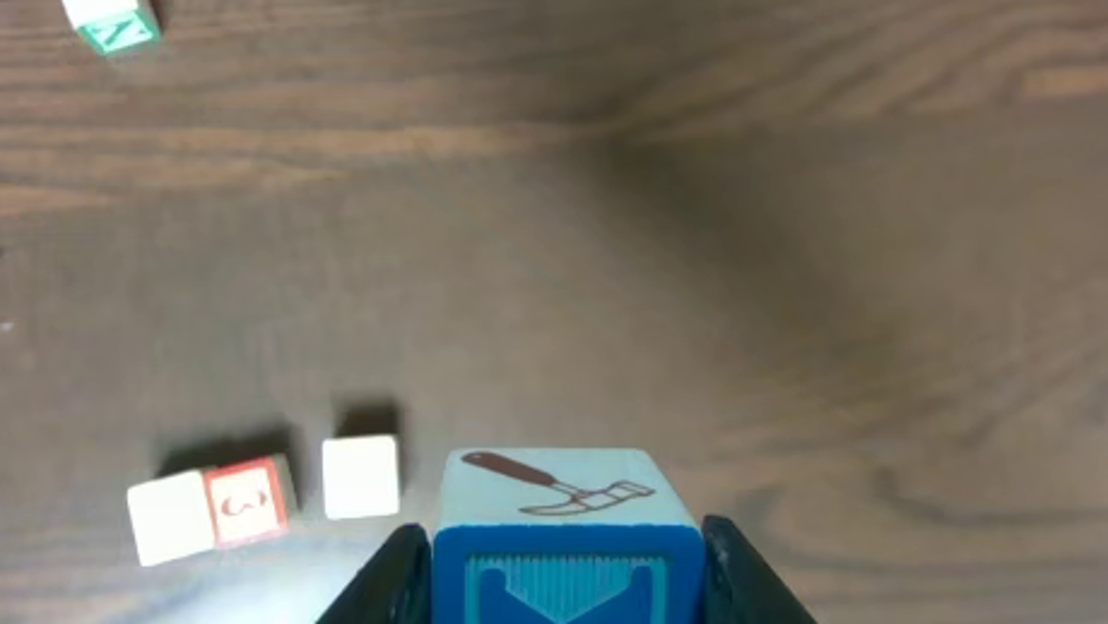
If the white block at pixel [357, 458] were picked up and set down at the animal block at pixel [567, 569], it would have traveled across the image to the right.
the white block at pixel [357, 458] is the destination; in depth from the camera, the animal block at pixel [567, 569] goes farther
